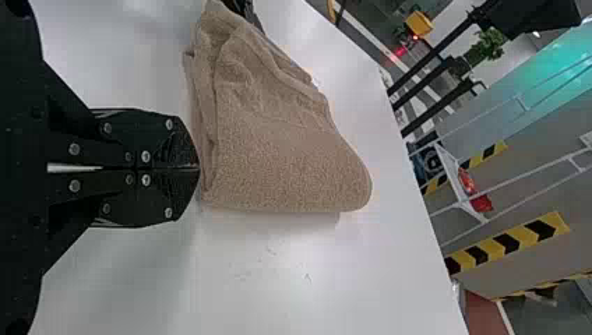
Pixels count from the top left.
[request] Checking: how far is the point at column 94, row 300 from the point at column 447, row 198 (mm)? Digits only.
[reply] 2398
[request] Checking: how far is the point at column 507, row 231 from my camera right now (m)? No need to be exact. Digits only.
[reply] 1.81
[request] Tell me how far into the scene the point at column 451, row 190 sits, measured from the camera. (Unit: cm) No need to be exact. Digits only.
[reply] 223
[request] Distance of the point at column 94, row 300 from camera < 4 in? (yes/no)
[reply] no
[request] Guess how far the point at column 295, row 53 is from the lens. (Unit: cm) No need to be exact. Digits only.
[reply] 53
